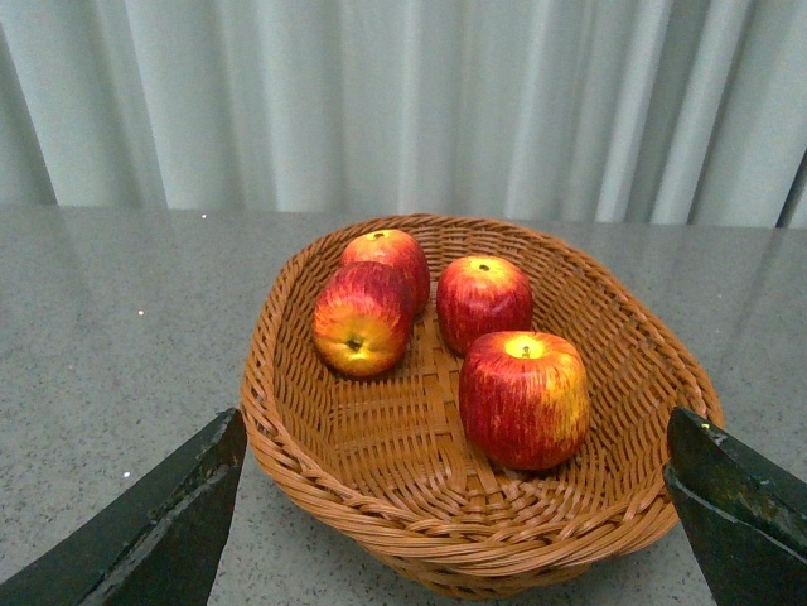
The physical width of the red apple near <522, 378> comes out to 6 centimeters.
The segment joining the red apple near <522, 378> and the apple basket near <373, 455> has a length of 10 centimeters.
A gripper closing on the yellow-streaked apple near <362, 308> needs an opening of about 6 centimeters.
